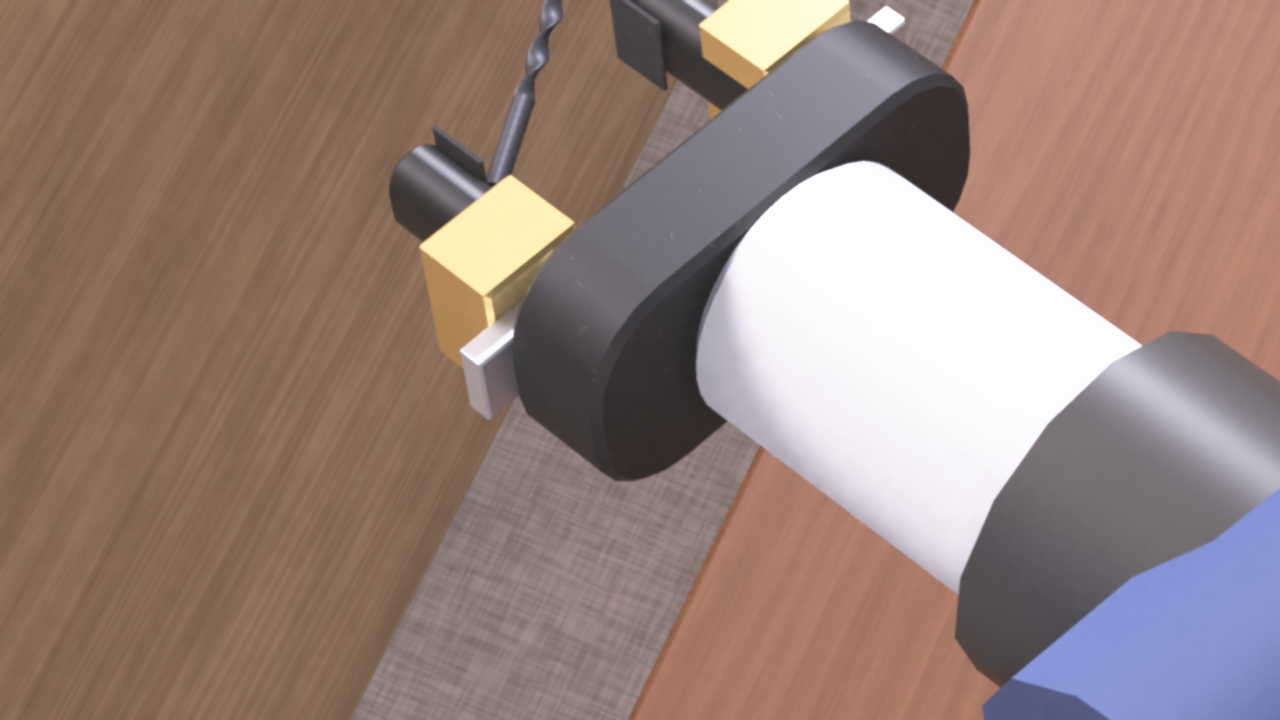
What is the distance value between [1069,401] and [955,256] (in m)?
0.04

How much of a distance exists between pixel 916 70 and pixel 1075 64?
27.6 centimetres

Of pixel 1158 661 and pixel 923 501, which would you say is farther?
pixel 923 501

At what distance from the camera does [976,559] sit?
0.82 m

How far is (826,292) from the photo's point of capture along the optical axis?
84.5 centimetres

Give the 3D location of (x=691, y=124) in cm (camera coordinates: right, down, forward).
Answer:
(2.4, -10.9, 212.0)

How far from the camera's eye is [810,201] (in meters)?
0.86

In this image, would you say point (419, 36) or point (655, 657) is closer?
point (419, 36)

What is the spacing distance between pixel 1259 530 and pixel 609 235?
0.470 feet

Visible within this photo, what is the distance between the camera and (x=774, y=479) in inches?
43.15

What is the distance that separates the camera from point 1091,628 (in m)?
0.79

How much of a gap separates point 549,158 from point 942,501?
1114 mm

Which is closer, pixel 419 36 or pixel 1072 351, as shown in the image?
pixel 1072 351

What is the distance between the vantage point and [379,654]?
1989 millimetres

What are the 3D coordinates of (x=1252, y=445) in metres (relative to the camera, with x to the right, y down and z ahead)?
(0.107, 0.015, 0.803)

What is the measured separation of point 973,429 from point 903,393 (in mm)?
16

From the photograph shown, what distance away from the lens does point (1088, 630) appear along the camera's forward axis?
2.583 ft

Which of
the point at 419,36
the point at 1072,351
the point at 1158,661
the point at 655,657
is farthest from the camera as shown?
the point at 655,657

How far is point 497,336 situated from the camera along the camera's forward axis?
2.848ft

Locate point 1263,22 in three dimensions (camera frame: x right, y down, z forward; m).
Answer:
(0.157, -0.085, 1.155)

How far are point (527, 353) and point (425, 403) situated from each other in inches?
40.47

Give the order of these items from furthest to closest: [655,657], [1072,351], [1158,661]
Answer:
[655,657] > [1072,351] > [1158,661]

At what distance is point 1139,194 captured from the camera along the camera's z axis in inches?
44.57
